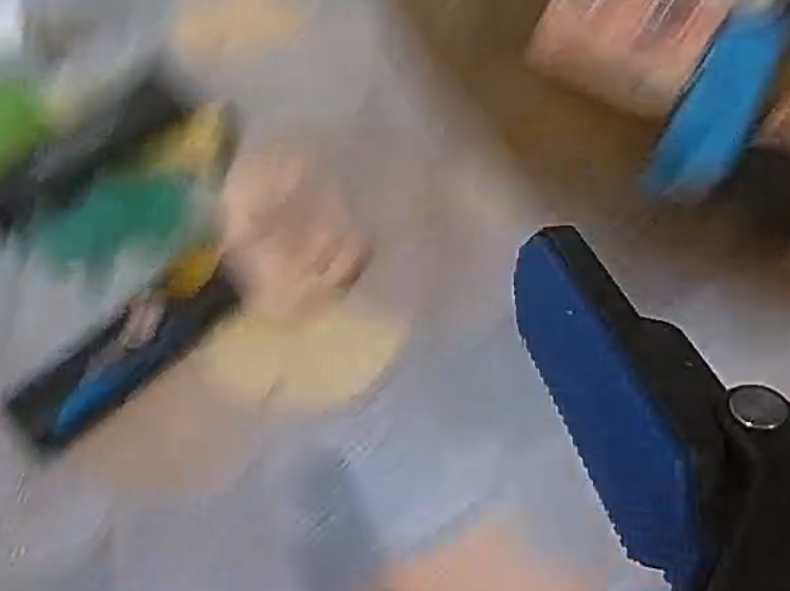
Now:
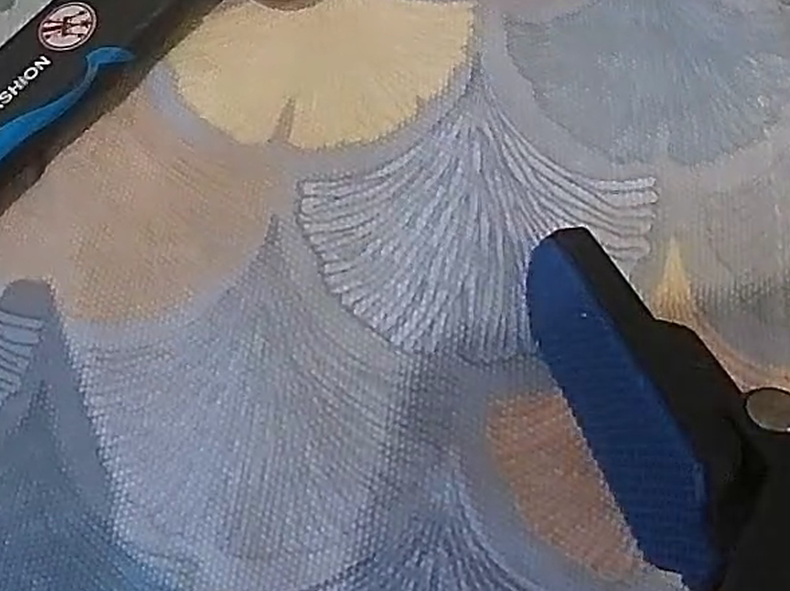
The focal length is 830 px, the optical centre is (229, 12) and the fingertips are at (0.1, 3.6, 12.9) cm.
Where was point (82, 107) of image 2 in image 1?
[146, 374]
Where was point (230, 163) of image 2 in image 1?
[234, 418]
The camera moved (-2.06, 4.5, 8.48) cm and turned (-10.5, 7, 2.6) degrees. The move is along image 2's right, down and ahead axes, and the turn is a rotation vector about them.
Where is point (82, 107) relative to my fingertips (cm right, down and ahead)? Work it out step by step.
In image 1: (146, 374)
Lens distortion: too large to triangulate
Estimated depth ~ 14.7 cm
Right of the camera = (x - centre x) * depth / focal length = (82 - 229) * 14.7 / 830 = -2.6 cm
Down from the camera = (y - centre y) * depth / focal length = (107 - 12) * 14.7 / 830 = 1.7 cm
Offset = (right, down, depth) - fingertips = (-2.6, 1.7, 14.7) - (0.1, 3.6, 12.9) = (-2.7, -1.9, 1.8) cm
If I closed now, would that point be between the fingertips? no
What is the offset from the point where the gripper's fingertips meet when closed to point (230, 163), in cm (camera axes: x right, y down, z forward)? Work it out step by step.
In image 1: (234, 418)
Lens distortion: too large to triangulate
Estimated depth ~ 13.9 cm
Right of the camera = (x - centre x) * depth / focal length = (230 - 229) * 13.9 / 830 = 0.0 cm
Down from the camera = (y - centre y) * depth / focal length = (163 - 12) * 13.9 / 830 = 2.5 cm
Offset = (right, down, depth) - fingertips = (0.0, 2.5, 13.9) - (0.1, 3.6, 12.9) = (-0.1, -1.1, 1.0) cm
If I closed now, would that point be between the fingertips? maybe
